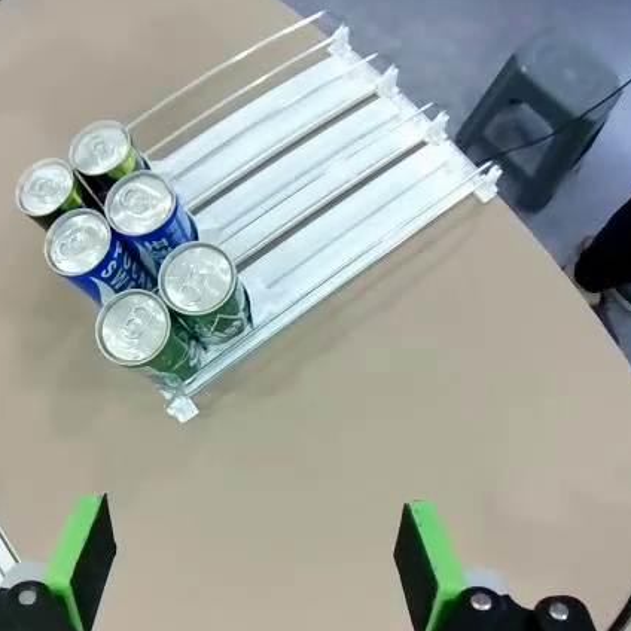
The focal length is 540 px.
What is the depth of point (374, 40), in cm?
153.2
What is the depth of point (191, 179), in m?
0.511
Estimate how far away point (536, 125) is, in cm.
138.0
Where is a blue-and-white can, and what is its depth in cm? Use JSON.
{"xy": [87, 252], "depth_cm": 36.1}
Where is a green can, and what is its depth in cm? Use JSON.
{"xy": [198, 282], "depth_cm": 35.1}
